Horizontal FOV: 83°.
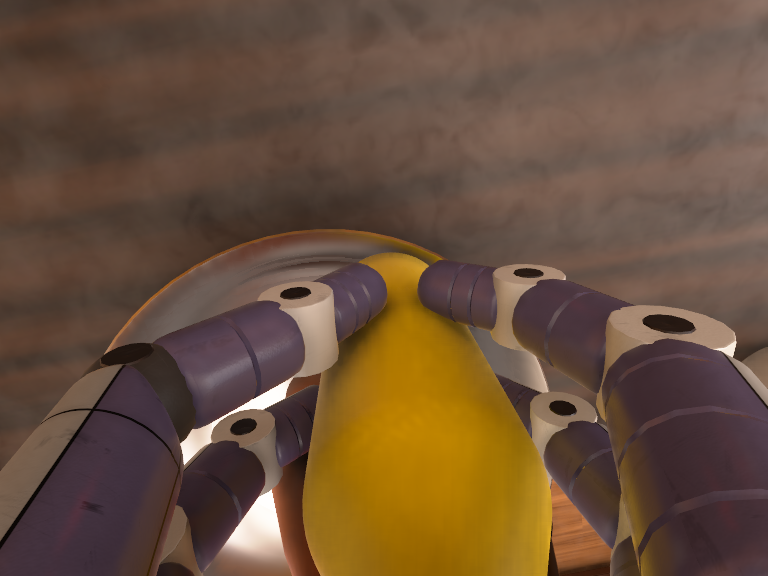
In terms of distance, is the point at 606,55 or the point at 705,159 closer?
the point at 606,55

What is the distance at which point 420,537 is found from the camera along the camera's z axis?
93 mm

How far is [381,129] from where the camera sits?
307 millimetres

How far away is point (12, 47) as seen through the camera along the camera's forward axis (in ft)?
0.919

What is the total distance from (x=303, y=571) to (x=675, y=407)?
12.7 centimetres

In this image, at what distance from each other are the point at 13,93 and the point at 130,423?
32.5 centimetres

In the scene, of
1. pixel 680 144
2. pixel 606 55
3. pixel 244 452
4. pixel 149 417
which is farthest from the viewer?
pixel 680 144

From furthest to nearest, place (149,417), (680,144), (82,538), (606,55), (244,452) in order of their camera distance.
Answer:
(680,144) → (606,55) → (244,452) → (149,417) → (82,538)

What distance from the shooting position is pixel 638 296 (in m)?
0.359

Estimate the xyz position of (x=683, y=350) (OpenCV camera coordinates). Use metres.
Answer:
(0.067, 0.014, 0.096)

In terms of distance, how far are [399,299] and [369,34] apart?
201 millimetres

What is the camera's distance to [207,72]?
11.41 inches

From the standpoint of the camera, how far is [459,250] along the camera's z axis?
33.9 cm

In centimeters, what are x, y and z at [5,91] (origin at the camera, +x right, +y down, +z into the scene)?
(-25.4, -13.2, 28.8)

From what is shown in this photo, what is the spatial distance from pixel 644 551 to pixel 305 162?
29.5 centimetres

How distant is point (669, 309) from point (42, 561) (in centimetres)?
14.3

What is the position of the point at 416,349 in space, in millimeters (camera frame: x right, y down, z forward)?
(11, 21, 144)

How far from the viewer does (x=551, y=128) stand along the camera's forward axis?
1.022 ft

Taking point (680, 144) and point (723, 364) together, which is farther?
point (680, 144)

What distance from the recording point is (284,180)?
31.6 centimetres

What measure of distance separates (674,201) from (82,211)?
44.7cm

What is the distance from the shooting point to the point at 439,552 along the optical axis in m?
0.090
